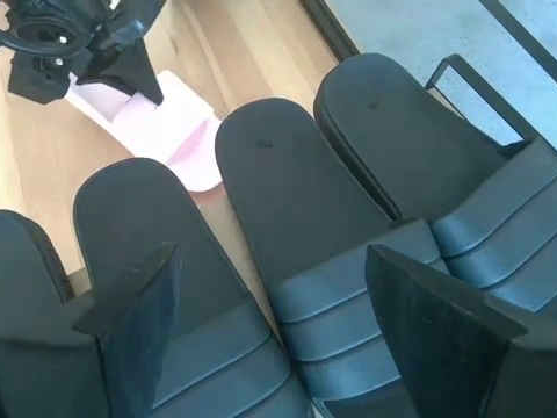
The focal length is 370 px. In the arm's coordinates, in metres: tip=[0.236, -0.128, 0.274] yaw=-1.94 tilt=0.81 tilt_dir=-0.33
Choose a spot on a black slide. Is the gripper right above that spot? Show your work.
Black slide: at (310, 216)
Where the gripper would land: (265, 320)
Error right in the picture ≈ 0.029 m
Error up in the picture ≈ 0.064 m
Picture right, in the arm's axes = (cos(yaw), sin(yaw)) = (cos(-1.94), sin(-1.94)) = (-0.361, -0.933)
Picture up, in the arm's axes = (-sin(yaw), cos(yaw)) = (0.933, -0.361)
Move = error right * picture right + error up * picture up = 0.029 * (-0.361, -0.933) + 0.064 * (0.933, -0.361) = (0.049, -0.050) m
New position = tip + move = (0.236, -0.128) + (0.049, -0.050) = (0.285, -0.178) m
Distance to move = sqrt(0.049^2 + (-0.050)^2) = 0.070 m
Lined up (within 0.02 m)? 0.070 >= 0.02, so no
